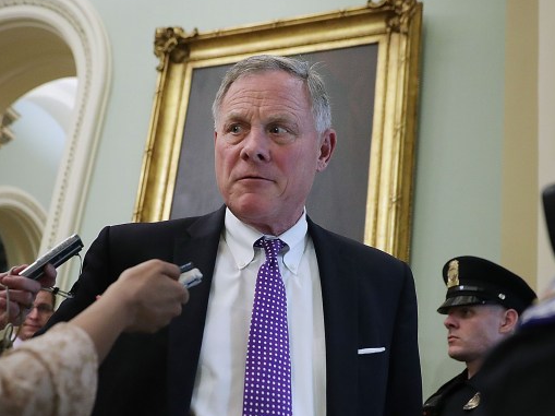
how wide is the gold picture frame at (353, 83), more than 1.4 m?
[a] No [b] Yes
a
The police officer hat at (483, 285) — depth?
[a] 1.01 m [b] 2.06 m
b
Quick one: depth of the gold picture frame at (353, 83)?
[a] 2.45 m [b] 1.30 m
a
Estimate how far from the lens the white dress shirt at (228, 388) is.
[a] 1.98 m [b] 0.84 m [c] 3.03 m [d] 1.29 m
d
